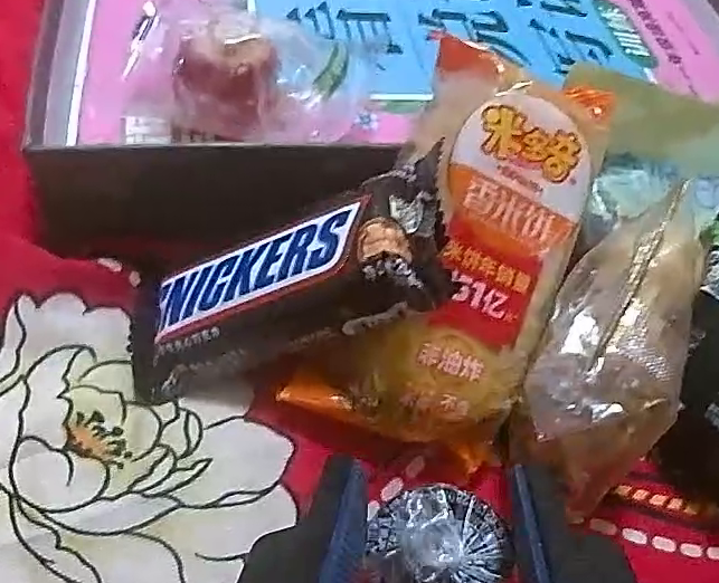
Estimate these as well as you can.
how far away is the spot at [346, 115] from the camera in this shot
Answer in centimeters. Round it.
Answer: Approximately 19 centimetres.
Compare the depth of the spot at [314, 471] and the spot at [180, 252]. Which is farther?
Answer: The spot at [180, 252].
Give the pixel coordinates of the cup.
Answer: No cup in this image.
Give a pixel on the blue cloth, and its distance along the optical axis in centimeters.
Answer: No blue cloth in view.
